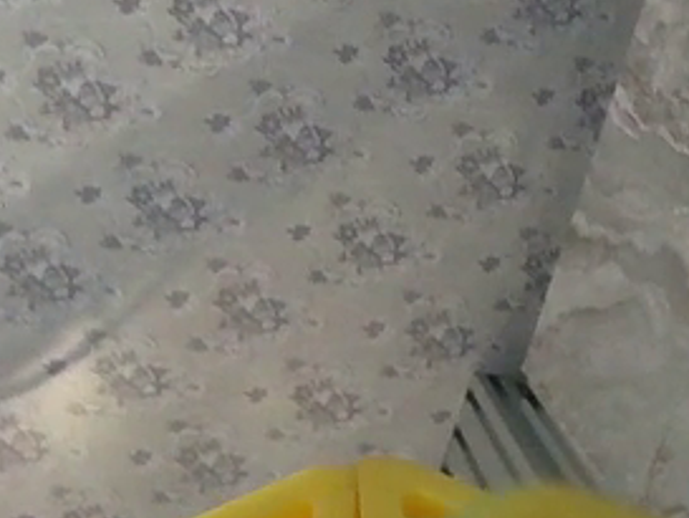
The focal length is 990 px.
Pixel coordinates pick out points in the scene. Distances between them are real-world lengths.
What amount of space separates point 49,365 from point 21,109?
0.164 m

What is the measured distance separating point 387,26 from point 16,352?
301mm

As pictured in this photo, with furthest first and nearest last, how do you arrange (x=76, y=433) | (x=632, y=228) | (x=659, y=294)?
(x=76, y=433) > (x=632, y=228) > (x=659, y=294)

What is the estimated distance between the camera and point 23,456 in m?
0.645

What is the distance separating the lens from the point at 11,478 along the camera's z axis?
0.650m

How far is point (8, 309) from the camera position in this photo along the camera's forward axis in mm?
602

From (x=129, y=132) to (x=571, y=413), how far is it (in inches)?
11.58

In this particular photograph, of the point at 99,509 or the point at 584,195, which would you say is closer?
the point at 584,195

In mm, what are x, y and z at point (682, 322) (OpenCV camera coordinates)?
(157, 28, 463)

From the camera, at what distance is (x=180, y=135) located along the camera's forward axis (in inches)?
22.69

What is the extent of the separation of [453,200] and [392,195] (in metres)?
0.040

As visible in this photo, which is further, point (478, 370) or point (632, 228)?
point (478, 370)

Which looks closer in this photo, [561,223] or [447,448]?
[561,223]

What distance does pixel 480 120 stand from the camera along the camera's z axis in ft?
1.994

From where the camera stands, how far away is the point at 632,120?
0.527 metres

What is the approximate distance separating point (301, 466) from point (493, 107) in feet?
0.901

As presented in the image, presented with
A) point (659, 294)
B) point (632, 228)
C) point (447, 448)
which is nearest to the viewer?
point (659, 294)

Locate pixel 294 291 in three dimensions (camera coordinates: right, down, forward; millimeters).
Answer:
(-32, 19, 633)

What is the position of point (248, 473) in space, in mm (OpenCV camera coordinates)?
(-64, 142, 682)

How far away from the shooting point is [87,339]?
0.620 meters

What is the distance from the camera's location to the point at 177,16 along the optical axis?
1.795 feet

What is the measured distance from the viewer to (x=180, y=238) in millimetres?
603

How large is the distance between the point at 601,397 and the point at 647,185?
112mm
